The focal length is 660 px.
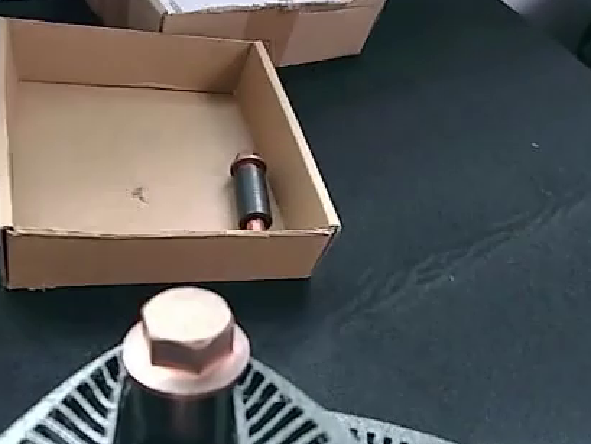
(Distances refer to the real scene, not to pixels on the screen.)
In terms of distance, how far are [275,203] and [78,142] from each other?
111mm

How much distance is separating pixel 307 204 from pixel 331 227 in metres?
0.026

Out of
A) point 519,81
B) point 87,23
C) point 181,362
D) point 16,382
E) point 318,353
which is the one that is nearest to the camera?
point 181,362

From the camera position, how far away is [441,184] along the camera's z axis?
43.3 cm

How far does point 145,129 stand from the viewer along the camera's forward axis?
37.3 centimetres

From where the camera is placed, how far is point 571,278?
415 millimetres

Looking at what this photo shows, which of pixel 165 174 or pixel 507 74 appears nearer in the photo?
pixel 165 174

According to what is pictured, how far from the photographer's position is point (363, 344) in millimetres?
320

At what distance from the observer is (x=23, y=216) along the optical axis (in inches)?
11.77

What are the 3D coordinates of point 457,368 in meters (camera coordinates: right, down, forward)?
(0.080, 0.073, 0.333)

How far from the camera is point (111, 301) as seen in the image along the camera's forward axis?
28.8 cm

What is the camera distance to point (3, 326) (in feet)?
0.847

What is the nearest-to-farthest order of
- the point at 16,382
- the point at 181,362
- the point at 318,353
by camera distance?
the point at 181,362 < the point at 16,382 < the point at 318,353

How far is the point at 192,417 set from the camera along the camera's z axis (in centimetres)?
10.4

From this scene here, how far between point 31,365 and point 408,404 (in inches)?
6.63

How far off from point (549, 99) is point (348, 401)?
0.372 metres

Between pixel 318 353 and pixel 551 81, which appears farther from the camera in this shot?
pixel 551 81

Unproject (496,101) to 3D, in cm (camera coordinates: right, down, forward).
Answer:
(15.4, -9.2, 53.1)

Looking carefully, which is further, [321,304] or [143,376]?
[321,304]

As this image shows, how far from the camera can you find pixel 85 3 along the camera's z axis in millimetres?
451

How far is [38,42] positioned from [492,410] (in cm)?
30.3

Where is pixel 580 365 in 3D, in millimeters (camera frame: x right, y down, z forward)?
(152, 77, 365)

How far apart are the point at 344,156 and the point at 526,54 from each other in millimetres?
277
